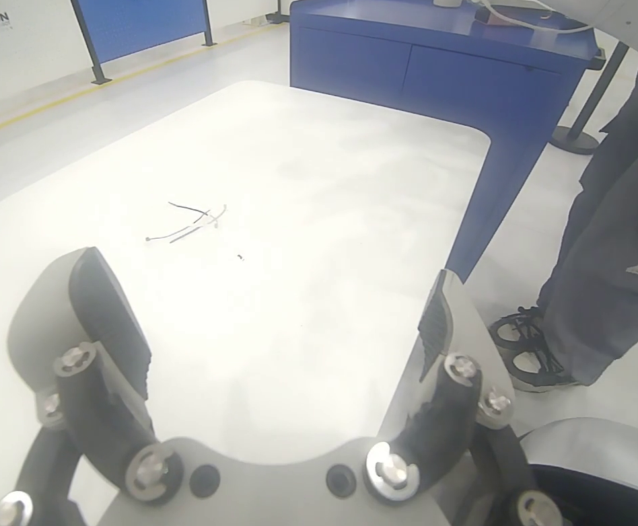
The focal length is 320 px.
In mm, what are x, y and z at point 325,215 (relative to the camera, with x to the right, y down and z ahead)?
(8, -65, 443)

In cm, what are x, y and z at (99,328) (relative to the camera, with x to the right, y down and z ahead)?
(-6.1, 1.9, 8.3)

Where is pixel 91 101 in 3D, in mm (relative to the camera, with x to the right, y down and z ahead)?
(-1848, -1323, 2345)

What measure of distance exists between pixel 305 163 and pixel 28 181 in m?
1.941

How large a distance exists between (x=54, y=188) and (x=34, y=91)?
116.70 inches

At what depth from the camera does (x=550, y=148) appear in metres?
2.152

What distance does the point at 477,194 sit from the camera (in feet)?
2.598

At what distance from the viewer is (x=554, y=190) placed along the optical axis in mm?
1797

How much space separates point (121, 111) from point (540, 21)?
256.4cm

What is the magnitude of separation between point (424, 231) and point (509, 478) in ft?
1.253

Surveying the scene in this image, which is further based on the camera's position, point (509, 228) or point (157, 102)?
point (157, 102)

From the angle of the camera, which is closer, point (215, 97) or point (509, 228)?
point (215, 97)

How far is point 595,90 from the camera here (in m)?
2.086

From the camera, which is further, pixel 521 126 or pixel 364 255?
pixel 521 126

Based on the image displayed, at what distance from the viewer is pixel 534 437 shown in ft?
2.084

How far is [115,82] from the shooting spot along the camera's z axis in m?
2.646

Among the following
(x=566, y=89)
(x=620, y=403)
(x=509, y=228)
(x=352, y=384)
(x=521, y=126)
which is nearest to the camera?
(x=352, y=384)

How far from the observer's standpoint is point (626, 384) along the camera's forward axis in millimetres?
1008

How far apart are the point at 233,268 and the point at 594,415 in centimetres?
112.3

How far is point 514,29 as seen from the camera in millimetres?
684

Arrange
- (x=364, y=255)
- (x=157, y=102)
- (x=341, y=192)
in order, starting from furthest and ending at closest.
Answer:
(x=157, y=102) > (x=341, y=192) > (x=364, y=255)

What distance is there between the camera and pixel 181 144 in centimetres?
55.7

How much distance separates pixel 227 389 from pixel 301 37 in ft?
2.669
